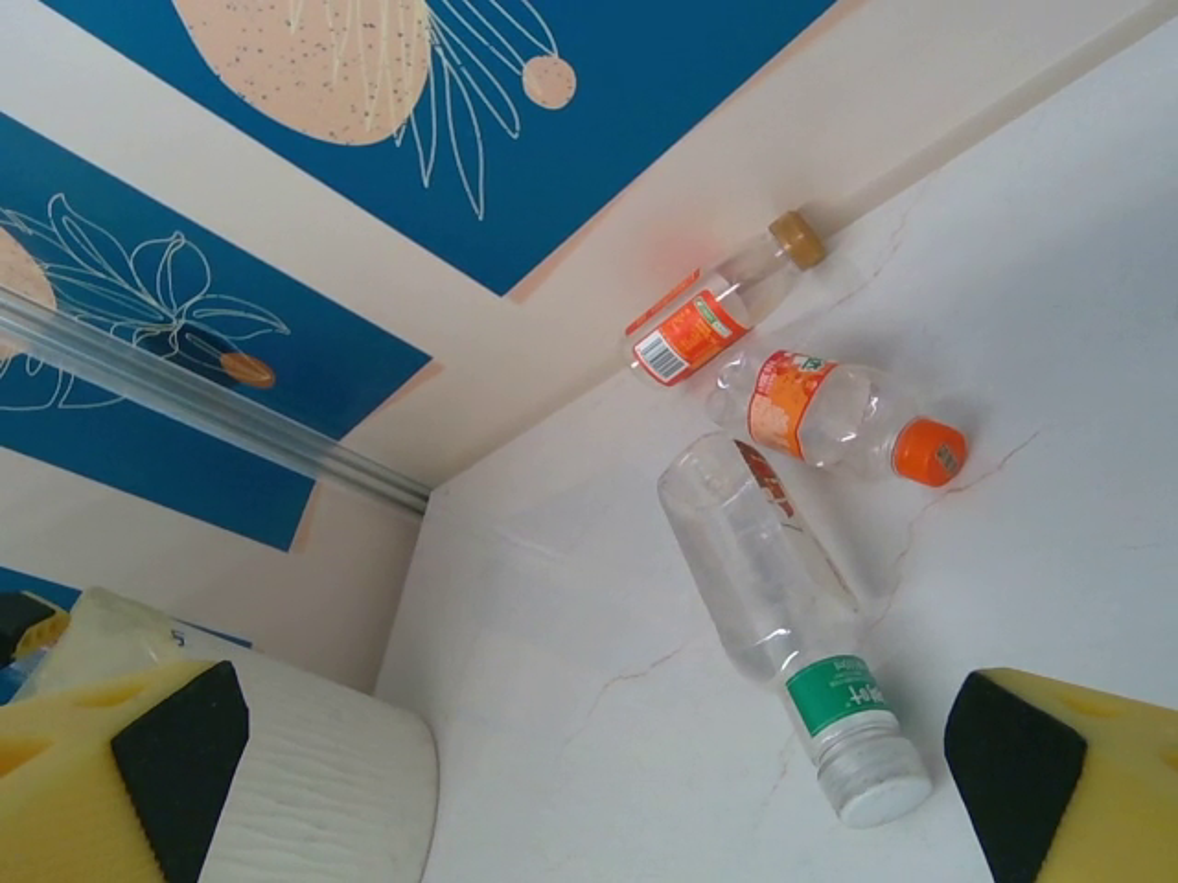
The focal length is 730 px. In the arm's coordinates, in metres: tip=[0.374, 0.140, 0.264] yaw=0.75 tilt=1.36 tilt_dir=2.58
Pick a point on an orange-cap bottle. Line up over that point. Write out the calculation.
Orange-cap bottle: at (836, 414)
Going straight down, the gripper lands: below the image
Gap right in the image ≈ -0.048 m
Gap up in the image ≈ 0.226 m
Image right, in the arm's axes = (cos(yaw), sin(yaw)) = (cos(0.75), sin(0.75)) = (0.732, 0.682)
Image up, in the arm's axes = (-sin(yaw), cos(yaw)) = (-0.682, 0.732)
Move = gap right * image right + gap up * image up = -0.048 * (0.732, 0.682) + 0.226 * (-0.682, 0.732) = (-0.189, 0.133) m
Target = tip + move = (0.374, 0.140) + (-0.189, 0.133) = (0.185, 0.273) m
Length of the move = sqrt((-0.189)^2 + 0.133^2) = 0.231 m
Lined up to begin with (within 0.02 m)? 0.231 >= 0.02, so no
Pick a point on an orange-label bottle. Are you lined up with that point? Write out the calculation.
Orange-label bottle: at (792, 378)
Going straight down, the gripper lands: below the image
Gap right in the image ≈ -0.061 m
Gap up in the image ≈ 0.260 m
Image right, in the arm's axes = (cos(yaw), sin(yaw)) = (cos(0.75), sin(0.75)) = (0.732, 0.682)
Image up, in the arm's axes = (-sin(yaw), cos(yaw)) = (-0.682, 0.732)
Move = gap right * image right + gap up * image up = -0.061 * (0.732, 0.682) + 0.260 * (-0.682, 0.732) = (-0.222, 0.149) m
Target = tip + move = (0.374, 0.140) + (-0.222, 0.149) = (0.152, 0.289) m
Length of the move = sqrt((-0.222)^2 + 0.149^2) = 0.267 m
Lined up (within 0.02 m)? 0.267 >= 0.02, so no
